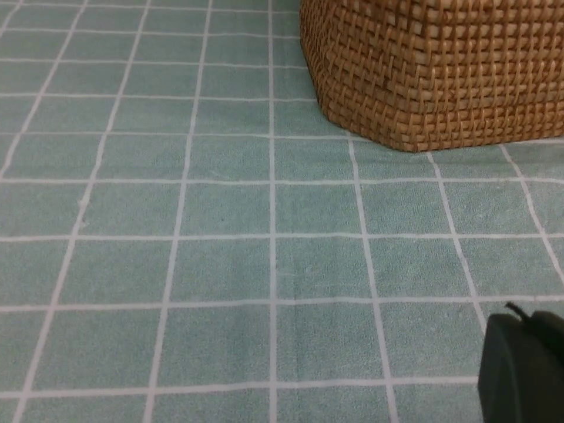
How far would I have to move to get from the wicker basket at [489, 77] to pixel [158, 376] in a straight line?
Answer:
approx. 23 cm
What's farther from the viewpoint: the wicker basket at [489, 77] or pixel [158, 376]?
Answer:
the wicker basket at [489, 77]
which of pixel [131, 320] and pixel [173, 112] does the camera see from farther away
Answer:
pixel [173, 112]
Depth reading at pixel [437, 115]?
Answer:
approx. 30 cm
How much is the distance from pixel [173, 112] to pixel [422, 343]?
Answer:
approx. 21 cm
